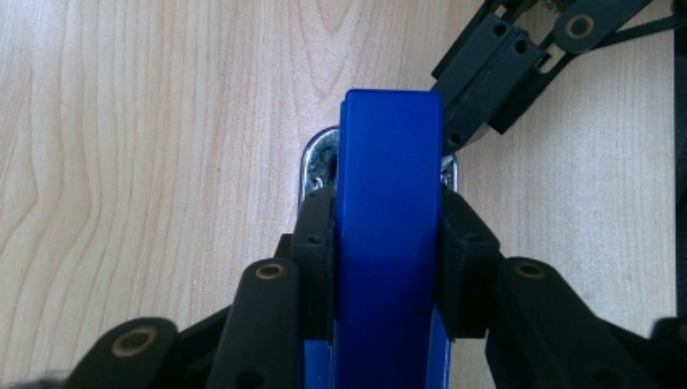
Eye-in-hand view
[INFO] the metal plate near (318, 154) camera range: 125 mm.
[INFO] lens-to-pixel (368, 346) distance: 72 mm.
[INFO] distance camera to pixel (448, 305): 71 mm.
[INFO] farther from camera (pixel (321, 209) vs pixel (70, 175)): Pixel (70, 175).
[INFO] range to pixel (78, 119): 149 mm.
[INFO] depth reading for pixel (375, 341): 72 mm.
